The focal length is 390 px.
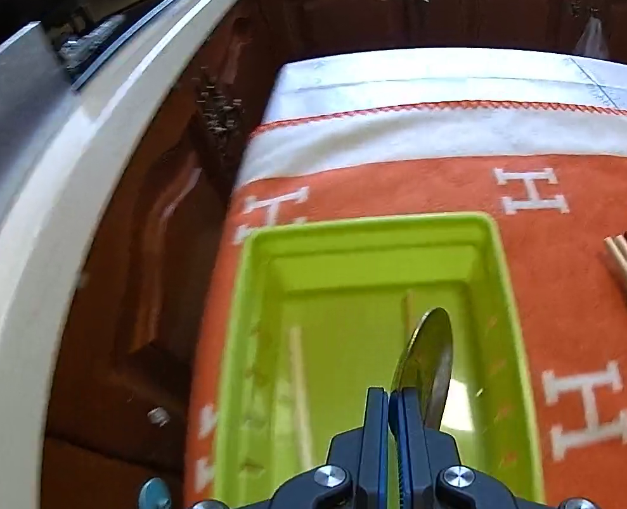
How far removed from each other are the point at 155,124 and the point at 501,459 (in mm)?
353

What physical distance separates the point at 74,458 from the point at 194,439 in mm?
81

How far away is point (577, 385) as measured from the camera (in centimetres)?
14.8

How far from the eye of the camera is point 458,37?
2.364ft

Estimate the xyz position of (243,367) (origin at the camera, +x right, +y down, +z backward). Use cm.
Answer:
(-3.1, 4.7, -16.0)

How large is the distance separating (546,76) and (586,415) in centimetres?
33.9

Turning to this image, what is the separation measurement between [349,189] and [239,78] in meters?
0.413

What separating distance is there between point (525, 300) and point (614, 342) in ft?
0.182

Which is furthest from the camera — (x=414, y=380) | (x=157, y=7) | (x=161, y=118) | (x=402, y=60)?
(x=157, y=7)

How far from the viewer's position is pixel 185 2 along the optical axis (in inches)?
16.48

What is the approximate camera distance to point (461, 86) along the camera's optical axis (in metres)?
0.323

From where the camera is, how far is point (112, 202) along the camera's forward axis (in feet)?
0.829

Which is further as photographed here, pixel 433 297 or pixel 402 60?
pixel 402 60

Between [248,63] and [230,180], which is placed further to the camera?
[248,63]

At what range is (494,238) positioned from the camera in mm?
157

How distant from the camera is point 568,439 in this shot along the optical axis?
135mm

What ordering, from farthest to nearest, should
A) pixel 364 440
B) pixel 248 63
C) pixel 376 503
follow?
pixel 248 63
pixel 364 440
pixel 376 503

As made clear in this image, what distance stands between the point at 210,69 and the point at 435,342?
46.0 centimetres

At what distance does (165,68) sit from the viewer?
30.2 cm

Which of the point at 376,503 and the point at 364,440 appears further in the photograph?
the point at 364,440

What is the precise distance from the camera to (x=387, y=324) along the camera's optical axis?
191 millimetres

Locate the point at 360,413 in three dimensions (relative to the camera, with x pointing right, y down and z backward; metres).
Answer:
(0.020, 0.072, -0.166)

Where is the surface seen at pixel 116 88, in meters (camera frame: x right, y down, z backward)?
(-0.156, -0.130, -0.256)
